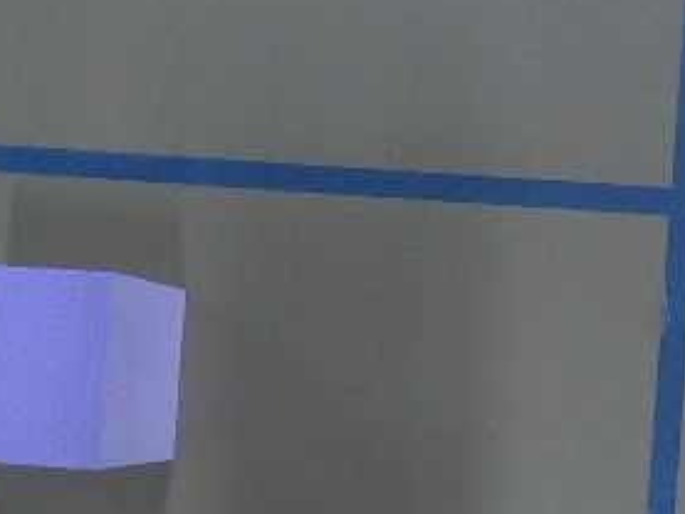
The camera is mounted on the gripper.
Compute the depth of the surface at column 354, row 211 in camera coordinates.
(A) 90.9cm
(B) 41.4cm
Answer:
B
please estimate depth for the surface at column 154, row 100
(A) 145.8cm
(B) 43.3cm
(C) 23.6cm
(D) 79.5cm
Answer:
B
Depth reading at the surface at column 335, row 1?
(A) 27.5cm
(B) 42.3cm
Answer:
B
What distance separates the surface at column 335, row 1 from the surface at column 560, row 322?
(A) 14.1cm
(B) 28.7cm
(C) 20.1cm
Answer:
A
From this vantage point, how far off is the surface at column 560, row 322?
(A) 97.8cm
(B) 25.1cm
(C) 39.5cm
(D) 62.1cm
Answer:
C
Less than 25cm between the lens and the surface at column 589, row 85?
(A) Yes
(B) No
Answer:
B
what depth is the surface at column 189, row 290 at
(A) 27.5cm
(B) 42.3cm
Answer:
B
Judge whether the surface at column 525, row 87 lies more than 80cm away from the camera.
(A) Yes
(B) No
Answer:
B
